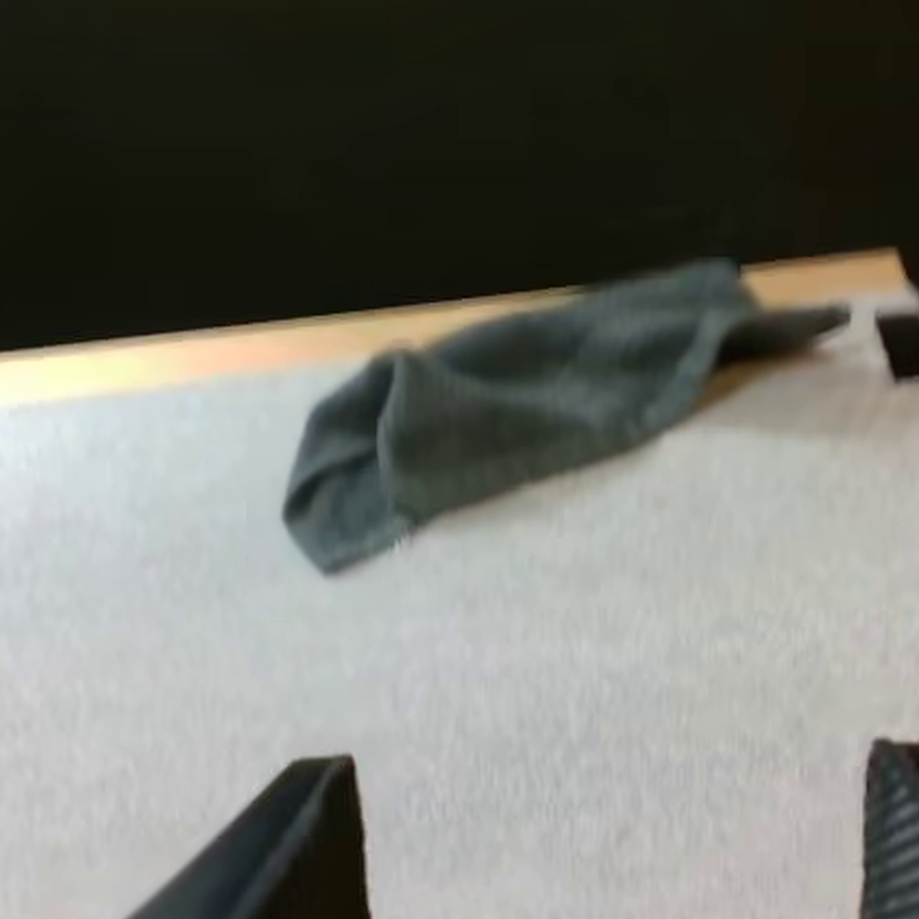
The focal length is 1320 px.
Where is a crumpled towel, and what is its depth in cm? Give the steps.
Position in the image: (534, 401)
Opposite edges: (286, 494), (754, 298)
Size in the image = sqrt((754 - 286)^2 + (494 - 298)^2) = 507 px
True size: about 25.9 cm
Depth = focal length * true size / size in the image = 1320 * 25.9 / 507 = 67.4 cm
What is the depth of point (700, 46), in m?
1.02
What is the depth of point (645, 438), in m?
0.65
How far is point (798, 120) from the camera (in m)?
1.05
